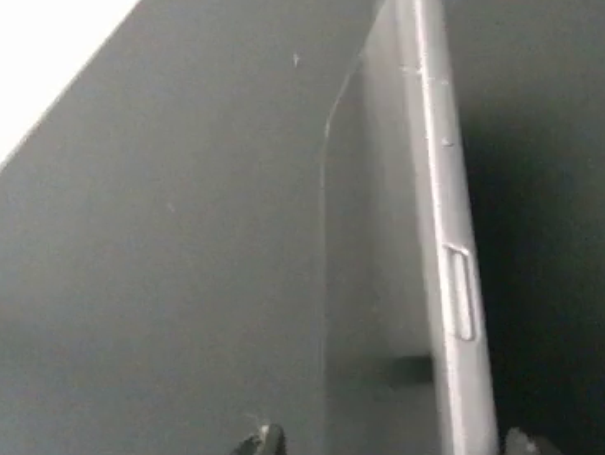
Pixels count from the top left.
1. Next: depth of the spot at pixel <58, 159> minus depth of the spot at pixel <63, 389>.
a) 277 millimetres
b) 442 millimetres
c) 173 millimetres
c
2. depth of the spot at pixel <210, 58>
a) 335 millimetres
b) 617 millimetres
a
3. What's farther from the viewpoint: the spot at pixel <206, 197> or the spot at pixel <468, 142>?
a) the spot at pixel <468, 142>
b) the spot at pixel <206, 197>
b
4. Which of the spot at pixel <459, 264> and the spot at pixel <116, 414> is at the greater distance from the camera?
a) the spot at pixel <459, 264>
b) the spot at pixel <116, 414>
b
